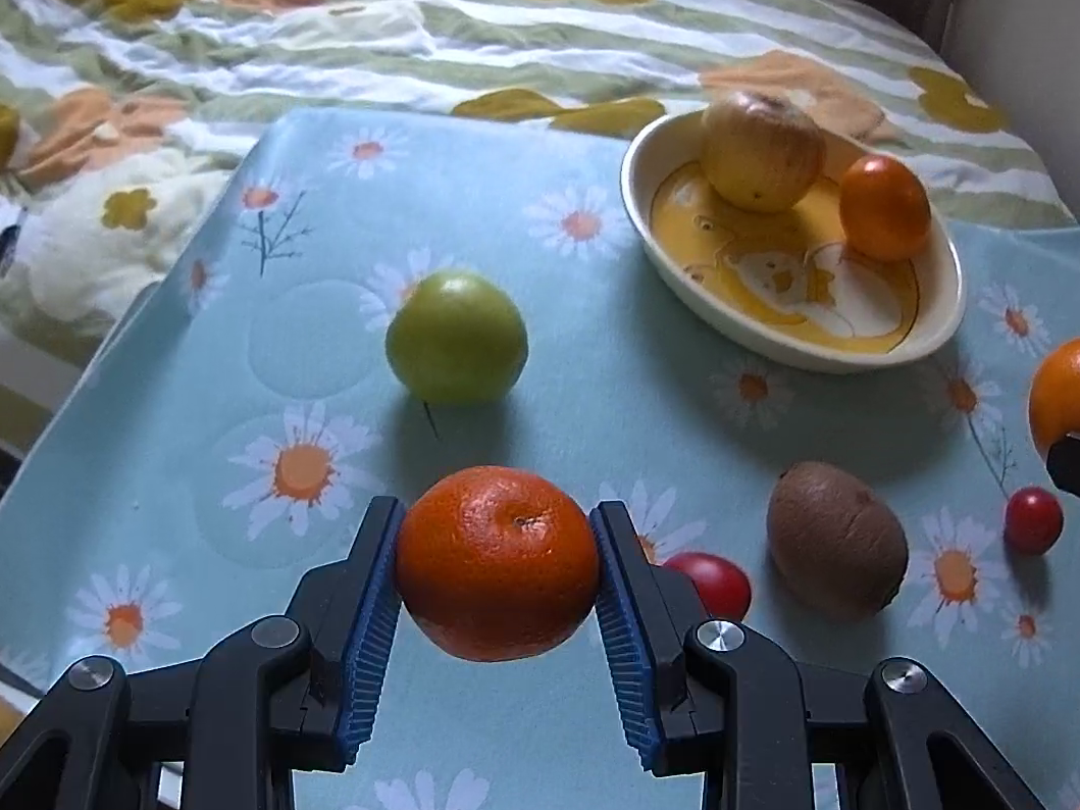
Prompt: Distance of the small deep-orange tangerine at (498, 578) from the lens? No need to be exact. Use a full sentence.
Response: In camera coordinates, the small deep-orange tangerine at (498, 578) has a depth of 4 inches.

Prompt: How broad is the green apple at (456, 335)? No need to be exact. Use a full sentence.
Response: The green apple at (456, 335) is roughly 2 inches across.

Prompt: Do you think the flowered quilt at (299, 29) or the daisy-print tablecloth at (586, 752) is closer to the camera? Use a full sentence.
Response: Looking at the flowered quilt at (299, 29) and the daisy-print tablecloth at (586, 752), what sits nearer the lens is the daisy-print tablecloth.

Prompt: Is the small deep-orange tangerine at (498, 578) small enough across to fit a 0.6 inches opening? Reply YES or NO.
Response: NO

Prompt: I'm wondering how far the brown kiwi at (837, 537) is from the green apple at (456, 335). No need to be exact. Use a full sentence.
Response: The Euclidean distance from the green apple at (456, 335) to the brown kiwi at (837, 537) measures 6 inches.

